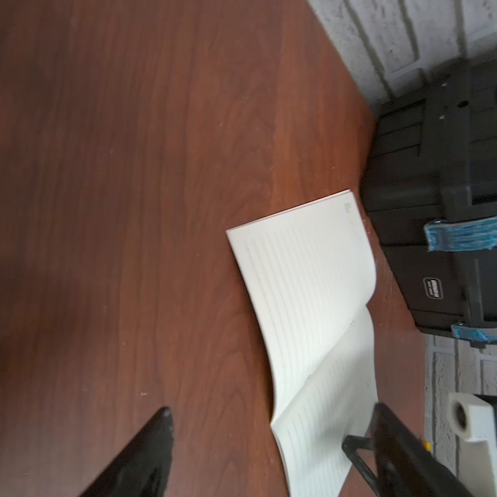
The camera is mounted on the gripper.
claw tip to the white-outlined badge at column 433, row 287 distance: 40.6 centimeters
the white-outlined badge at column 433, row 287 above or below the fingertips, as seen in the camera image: Above
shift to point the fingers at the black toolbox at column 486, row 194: Right by 20.6 centimeters, then up by 1.6 centimeters
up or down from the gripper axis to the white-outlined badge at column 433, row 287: Down
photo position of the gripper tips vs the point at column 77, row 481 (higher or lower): Higher
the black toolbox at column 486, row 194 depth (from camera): 27.1 centimeters
